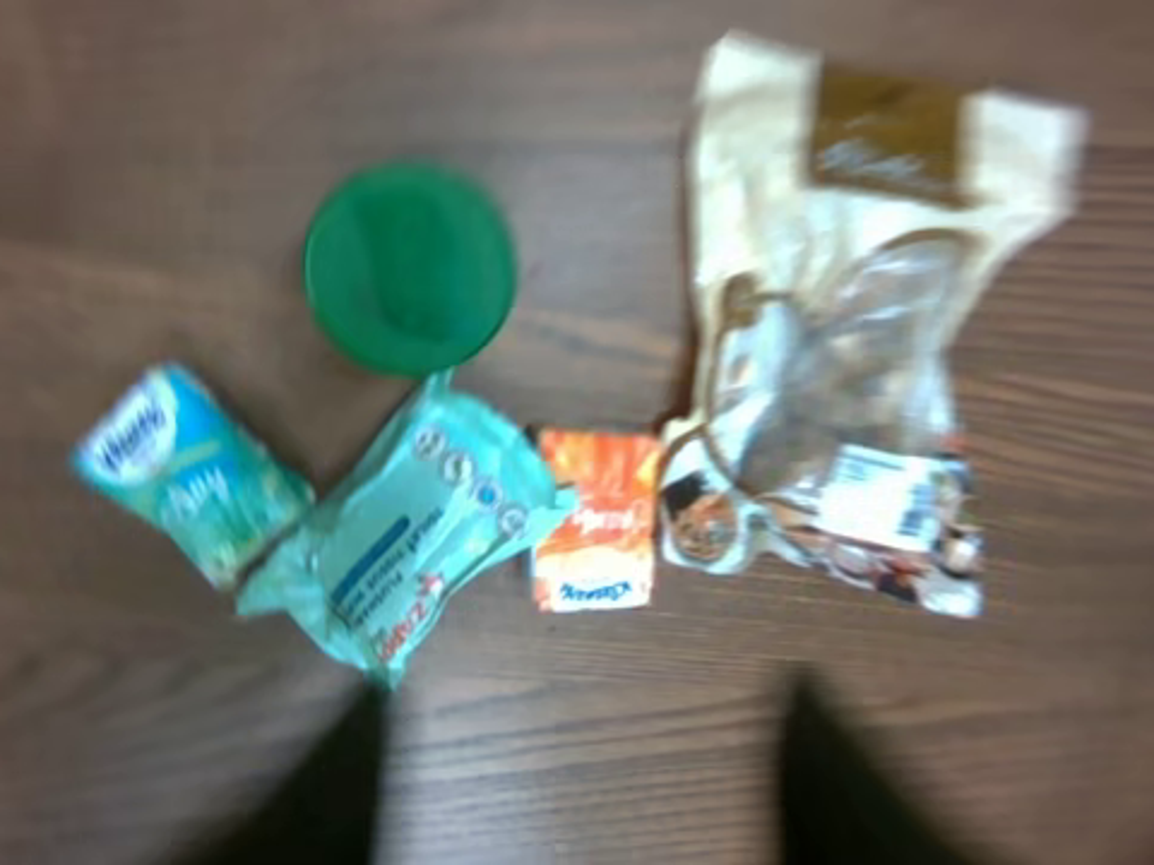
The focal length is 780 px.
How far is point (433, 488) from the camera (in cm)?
30.2
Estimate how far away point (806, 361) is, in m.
0.329
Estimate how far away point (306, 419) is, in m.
0.318
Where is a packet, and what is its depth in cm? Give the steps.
Pixel: (878, 181)
Edges: (795, 560), (899, 81)
Span in the image = √((899 - 795)² + (560 - 81)²) = 490 px
Actual span ≈ 20.6 cm
Depth = focal length × actual span / span in the image = 780 × 20.6 / 490 = 32.8 cm
